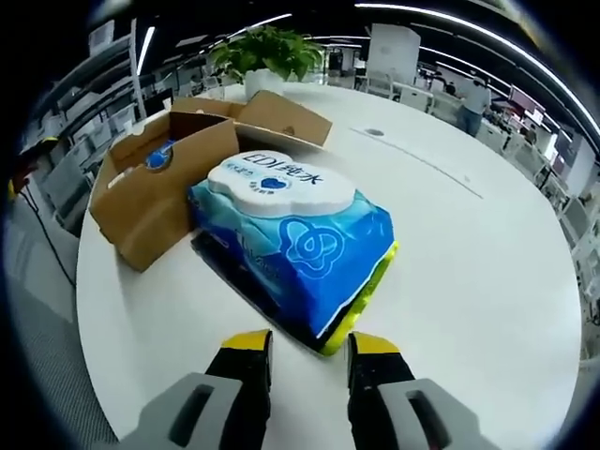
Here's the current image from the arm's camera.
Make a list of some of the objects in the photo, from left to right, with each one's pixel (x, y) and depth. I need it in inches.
- white office chair: [214, 90]; 20.8 in
- blue wet wipes package: [312, 240]; 3.8 in
- white office chair: [379, 83]; 88.4 in
- white office chair: [419, 99]; 77.7 in
- white office chair: [445, 107]; 72.1 in

